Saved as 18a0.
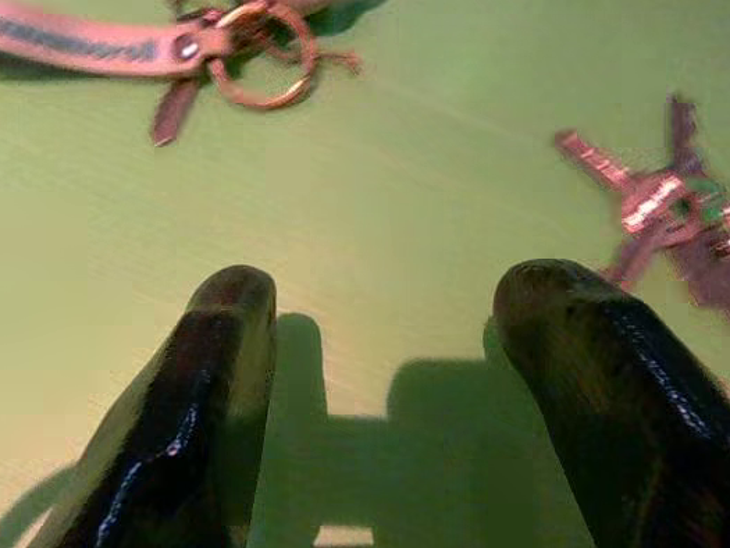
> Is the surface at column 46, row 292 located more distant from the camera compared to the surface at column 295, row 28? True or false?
False.
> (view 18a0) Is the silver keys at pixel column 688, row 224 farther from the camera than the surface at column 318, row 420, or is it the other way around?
Probably the silver keys at pixel column 688, row 224.
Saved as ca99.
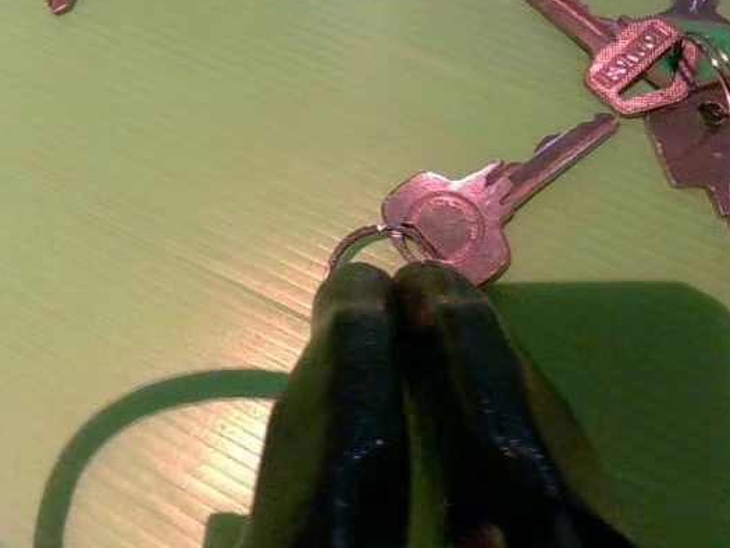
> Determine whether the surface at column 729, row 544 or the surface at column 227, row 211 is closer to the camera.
Looks like the surface at column 729, row 544.
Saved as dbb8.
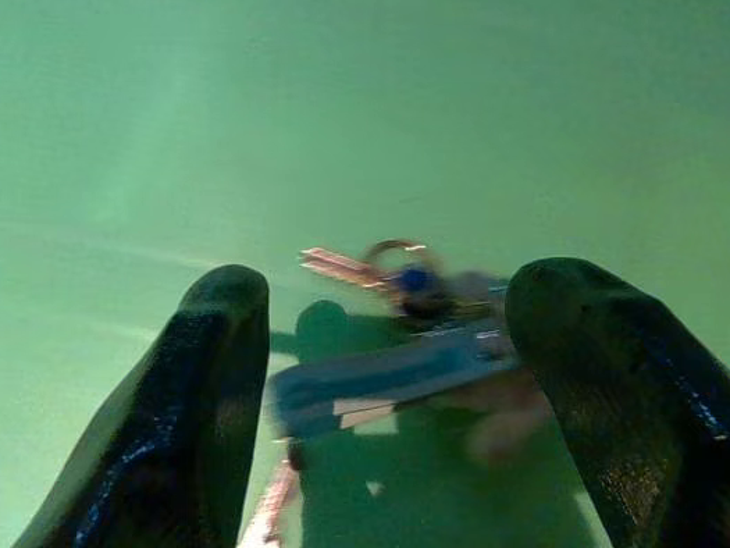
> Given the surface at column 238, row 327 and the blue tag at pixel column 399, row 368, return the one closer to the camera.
The surface at column 238, row 327, it seems.
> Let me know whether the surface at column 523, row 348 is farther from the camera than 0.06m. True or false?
True.
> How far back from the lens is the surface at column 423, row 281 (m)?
Its depth is about 0.154m.
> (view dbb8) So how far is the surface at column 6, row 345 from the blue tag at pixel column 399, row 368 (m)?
About 0.099m apart.
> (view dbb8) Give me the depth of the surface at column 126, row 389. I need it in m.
Roughly 0.066m from the viewpoint.
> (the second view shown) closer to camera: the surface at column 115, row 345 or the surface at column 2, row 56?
The surface at column 115, row 345 is the nearer one.
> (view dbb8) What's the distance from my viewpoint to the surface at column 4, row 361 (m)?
That's 0.140m.
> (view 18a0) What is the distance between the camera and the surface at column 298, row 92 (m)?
Roughly 0.149m from the viewpoint.
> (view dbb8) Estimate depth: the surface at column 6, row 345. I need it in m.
Maybe 0.141m.
